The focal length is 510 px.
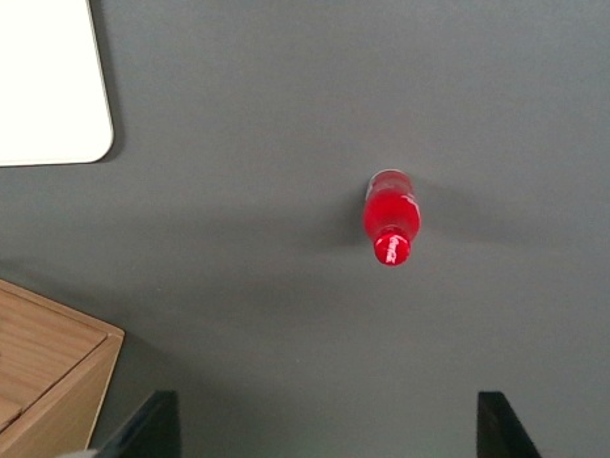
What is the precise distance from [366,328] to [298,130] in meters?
0.249

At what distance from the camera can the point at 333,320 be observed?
61.4cm

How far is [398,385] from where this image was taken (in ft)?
2.061

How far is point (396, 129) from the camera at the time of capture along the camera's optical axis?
0.534 metres

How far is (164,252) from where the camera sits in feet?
2.033

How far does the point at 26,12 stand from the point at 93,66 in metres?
0.086

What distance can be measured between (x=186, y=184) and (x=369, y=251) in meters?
0.221

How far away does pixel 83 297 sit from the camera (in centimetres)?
65.5

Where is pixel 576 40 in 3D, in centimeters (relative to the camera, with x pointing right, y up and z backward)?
(27.3, 19.1, -48.1)

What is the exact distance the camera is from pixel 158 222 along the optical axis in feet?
1.997

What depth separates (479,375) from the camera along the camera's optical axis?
23.97 inches

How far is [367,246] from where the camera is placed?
1.899 feet

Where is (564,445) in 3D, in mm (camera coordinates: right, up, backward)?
(336, -281, -622)

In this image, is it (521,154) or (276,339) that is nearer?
(521,154)

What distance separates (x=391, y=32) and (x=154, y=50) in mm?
251

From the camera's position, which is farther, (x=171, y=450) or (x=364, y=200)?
(x=364, y=200)

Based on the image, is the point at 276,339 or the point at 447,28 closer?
the point at 447,28

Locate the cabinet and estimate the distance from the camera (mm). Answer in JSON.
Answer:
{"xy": [21, 365], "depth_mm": 551}
